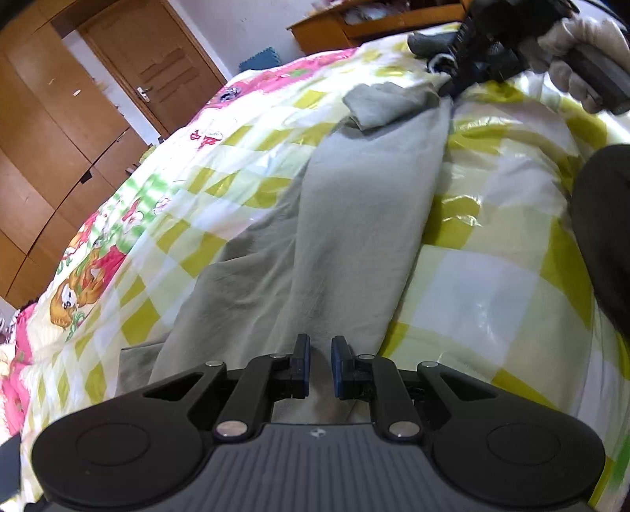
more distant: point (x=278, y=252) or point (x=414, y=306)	point (x=278, y=252)
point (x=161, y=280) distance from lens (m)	0.32
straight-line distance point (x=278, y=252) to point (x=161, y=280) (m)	0.19
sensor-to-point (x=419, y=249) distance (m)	0.17
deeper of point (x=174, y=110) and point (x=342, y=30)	point (x=174, y=110)
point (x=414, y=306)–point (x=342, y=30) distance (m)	1.54
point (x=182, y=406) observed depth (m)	0.06
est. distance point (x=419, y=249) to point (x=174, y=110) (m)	3.03
